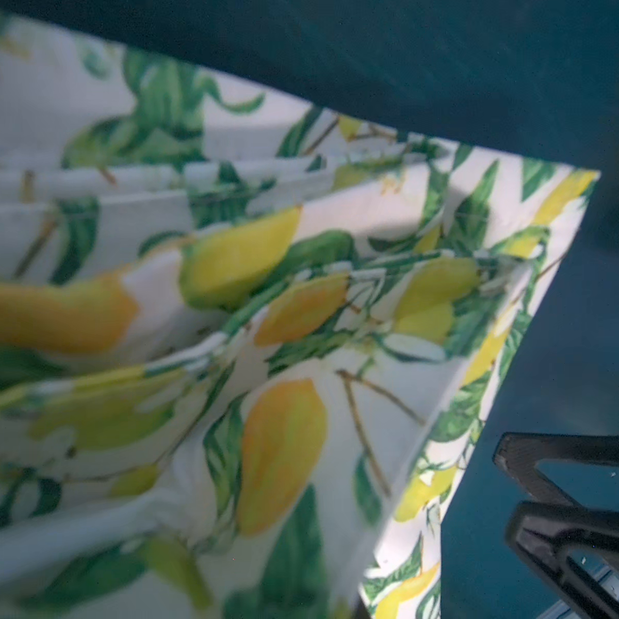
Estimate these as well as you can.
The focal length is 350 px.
In the gripper's camera frame, the direction toward the cloth at (166, 304) is up.
Relative to the jaws, the side-to-side position of the cloth at (166, 304) is 22 mm left.
